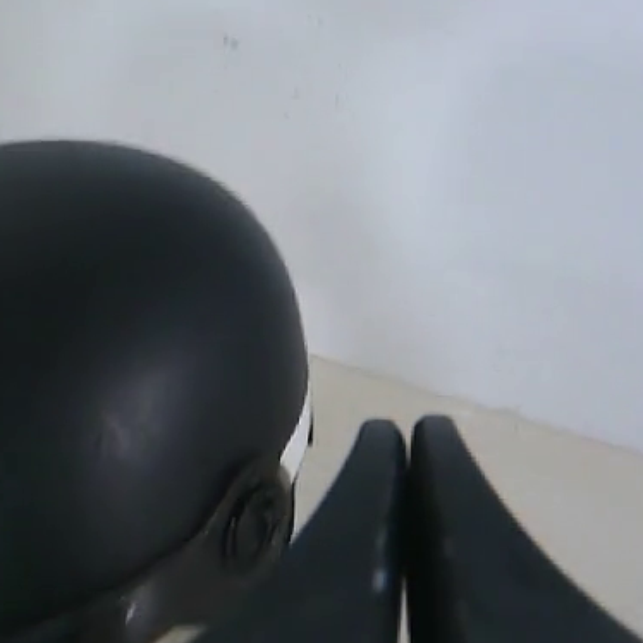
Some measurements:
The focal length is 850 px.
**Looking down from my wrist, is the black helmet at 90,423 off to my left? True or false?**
true

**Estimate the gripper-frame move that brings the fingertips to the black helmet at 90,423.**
left by 10.4 centimetres / down by 7.8 centimetres / forward by 14.2 centimetres

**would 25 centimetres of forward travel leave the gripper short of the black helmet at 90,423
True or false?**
false

